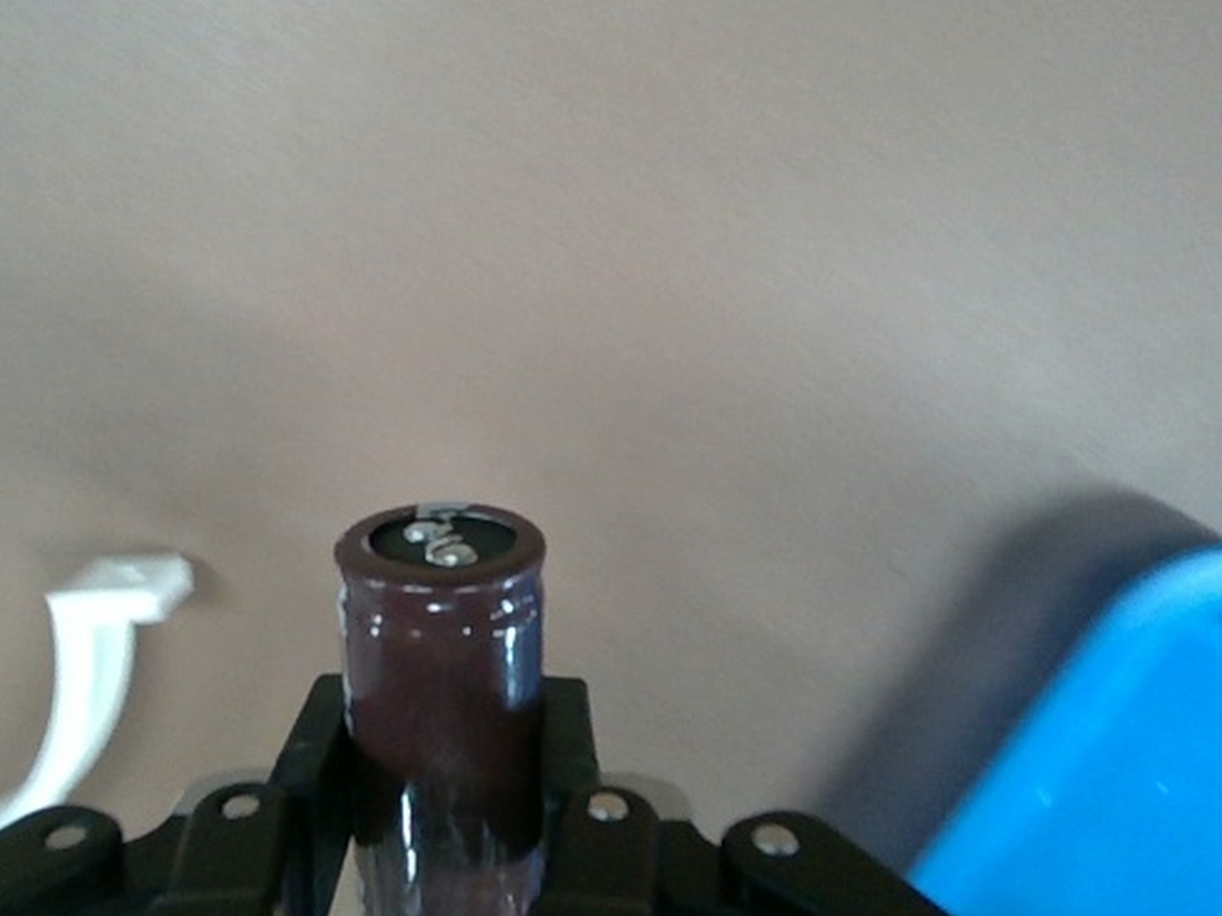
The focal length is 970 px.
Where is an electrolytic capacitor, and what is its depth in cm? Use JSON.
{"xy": [439, 643], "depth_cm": 12.7}
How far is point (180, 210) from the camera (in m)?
0.241
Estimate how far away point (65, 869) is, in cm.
10.4
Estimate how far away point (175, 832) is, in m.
0.119
